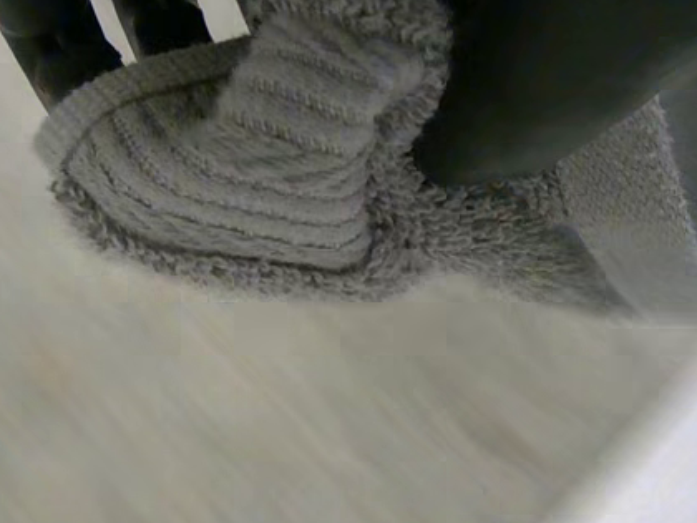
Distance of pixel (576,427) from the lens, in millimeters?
Approximately 660mm
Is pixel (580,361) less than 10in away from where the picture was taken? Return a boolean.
False
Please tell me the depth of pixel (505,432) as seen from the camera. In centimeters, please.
Approximately 63.9cm
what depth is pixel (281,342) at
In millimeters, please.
Approximately 601mm
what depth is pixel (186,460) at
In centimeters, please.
Approximately 56.0cm
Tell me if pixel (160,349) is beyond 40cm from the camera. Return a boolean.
True
